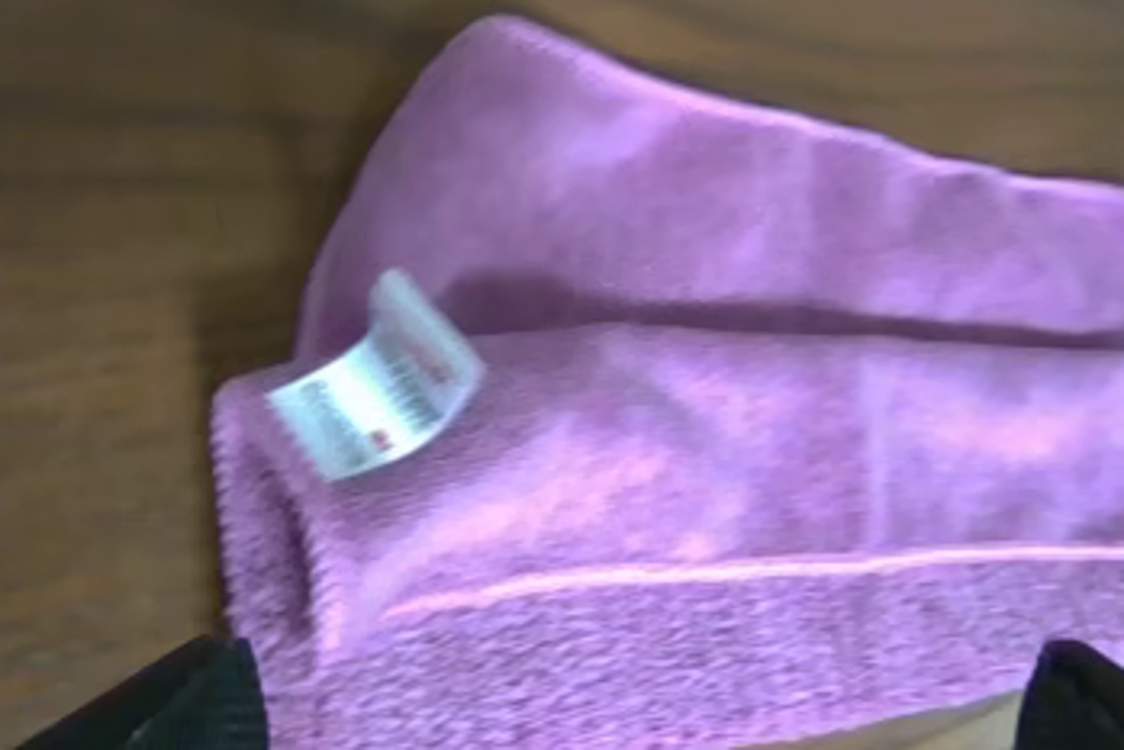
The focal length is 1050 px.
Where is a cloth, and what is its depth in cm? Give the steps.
Pixel: (864, 445)
Opposite edges: (677, 88), (804, 736)
Span in pixels = √((804 − 677)² + (736 − 88)²) = 660 px
Physical span ≈ 14.8 cm
Distance = focal length × physical span ÷ span in pixels = 1050 × 14.8 ÷ 660 = 23.5 cm
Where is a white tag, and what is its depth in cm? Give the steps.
Pixel: (378, 400)
Opposite edges: (310, 455), (447, 319)
Span in pixels = √((447 − 310)² + (455 − 319)²) = 193 px
Physical span ≈ 3.1 cm
Distance = focal length × physical span ÷ span in pixels = 1050 × 3.1 ÷ 193 = 16.9 cm
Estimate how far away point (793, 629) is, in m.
0.23
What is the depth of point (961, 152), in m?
0.30
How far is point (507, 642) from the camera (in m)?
0.20
